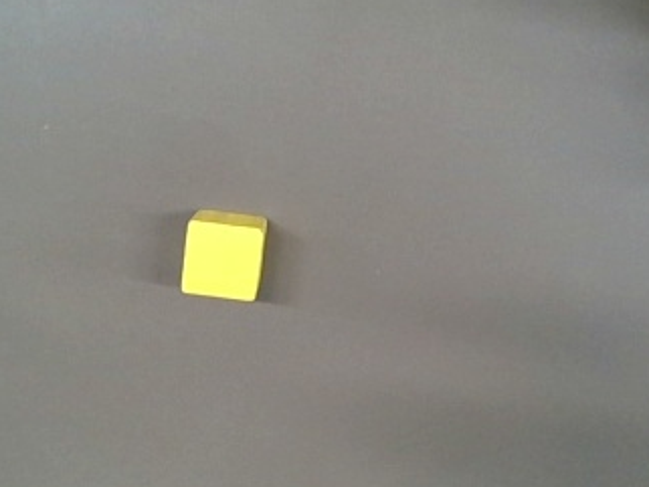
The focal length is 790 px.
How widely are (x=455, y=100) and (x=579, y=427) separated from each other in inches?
10.22

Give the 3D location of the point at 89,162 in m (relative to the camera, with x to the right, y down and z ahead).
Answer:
(-0.166, -0.057, 0.545)

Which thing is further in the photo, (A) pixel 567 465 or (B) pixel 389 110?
(A) pixel 567 465

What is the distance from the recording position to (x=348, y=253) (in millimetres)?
561

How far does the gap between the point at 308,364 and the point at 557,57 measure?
27.8cm

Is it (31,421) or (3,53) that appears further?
(31,421)

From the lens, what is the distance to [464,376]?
58.0 cm

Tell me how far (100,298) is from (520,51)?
0.343 meters

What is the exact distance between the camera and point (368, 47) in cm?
53.4

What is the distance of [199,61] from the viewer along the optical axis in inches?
21.00

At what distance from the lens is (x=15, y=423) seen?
58.0cm

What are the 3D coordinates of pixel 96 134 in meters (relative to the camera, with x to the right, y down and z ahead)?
(-0.160, -0.077, 0.541)

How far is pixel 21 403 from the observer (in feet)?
1.893

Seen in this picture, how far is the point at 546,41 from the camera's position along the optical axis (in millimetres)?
536

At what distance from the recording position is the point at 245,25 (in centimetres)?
53.0

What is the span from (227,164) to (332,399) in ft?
0.619

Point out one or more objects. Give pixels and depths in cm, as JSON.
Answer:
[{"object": "block", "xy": [223, 257], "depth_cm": 51.1}]
